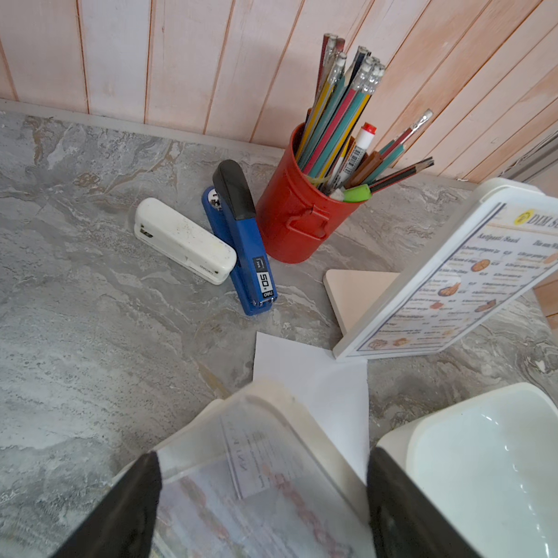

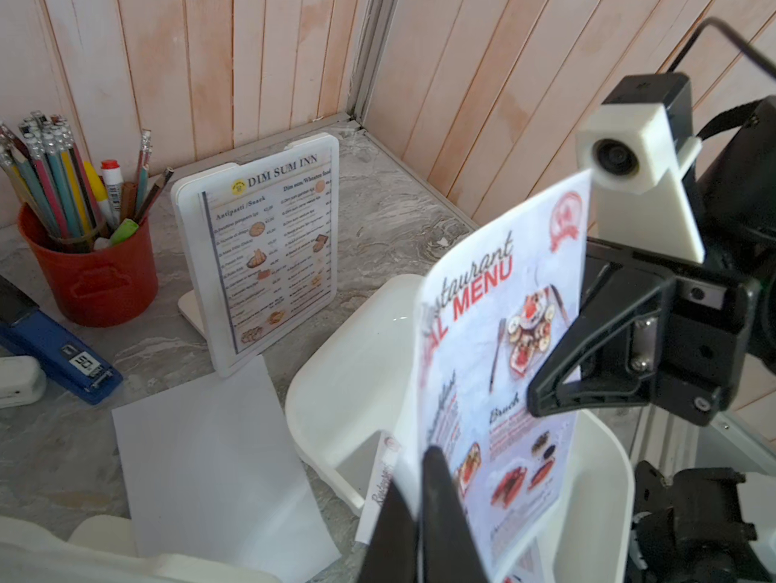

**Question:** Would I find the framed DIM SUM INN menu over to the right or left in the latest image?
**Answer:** left

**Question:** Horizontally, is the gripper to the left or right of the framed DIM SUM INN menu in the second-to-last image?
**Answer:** left

